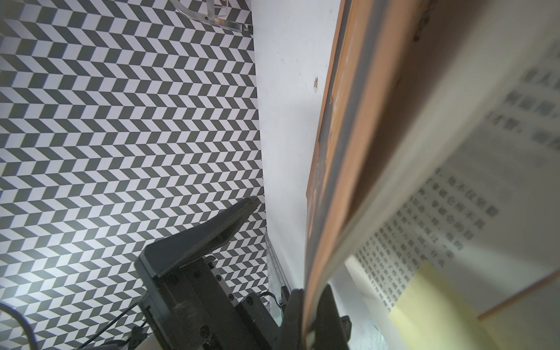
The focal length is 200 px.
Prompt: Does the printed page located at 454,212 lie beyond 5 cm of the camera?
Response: Yes.

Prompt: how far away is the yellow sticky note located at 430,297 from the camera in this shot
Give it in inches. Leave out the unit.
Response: 3.7

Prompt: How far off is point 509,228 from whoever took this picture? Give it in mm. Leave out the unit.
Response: 67

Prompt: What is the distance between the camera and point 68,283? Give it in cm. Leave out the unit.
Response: 47.5

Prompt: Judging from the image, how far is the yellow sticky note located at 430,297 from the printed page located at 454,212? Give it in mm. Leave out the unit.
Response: 41

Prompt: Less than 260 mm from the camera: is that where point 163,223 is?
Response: No.

